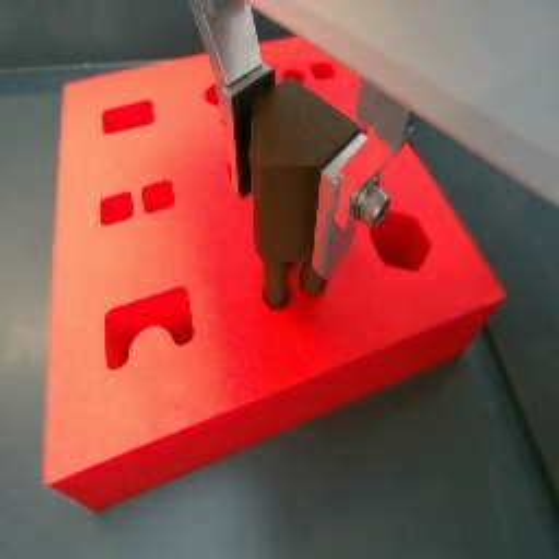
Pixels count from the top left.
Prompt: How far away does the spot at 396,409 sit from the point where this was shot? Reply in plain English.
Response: I'd say 8.0 inches.

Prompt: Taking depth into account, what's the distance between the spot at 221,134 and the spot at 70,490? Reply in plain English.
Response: That's roughly 7.0 inches.

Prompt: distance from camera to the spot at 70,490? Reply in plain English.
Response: Its depth is about 5.8 inches.

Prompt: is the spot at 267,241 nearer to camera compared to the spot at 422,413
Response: Yep

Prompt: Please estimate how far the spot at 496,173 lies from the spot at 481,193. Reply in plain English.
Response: About 0.5 inches, straight-line.

